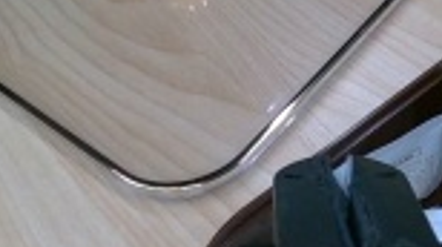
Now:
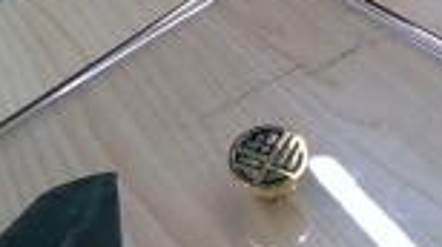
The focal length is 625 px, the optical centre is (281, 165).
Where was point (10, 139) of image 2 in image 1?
out of view
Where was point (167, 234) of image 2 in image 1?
out of view
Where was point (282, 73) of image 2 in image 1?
out of view
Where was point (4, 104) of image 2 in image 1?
out of view
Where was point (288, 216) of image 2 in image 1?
out of view
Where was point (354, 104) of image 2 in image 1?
out of view
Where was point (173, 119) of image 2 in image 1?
out of view
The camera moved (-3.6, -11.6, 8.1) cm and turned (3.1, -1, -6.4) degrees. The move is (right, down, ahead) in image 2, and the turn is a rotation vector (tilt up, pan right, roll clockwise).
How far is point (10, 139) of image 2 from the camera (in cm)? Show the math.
Match in image 1: out of view, so can't triangulate
Depth by eye ≈ 30.4 cm
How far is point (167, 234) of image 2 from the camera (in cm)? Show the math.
Match in image 1: out of view, so can't triangulate
Depth by eye ≈ 26.8 cm
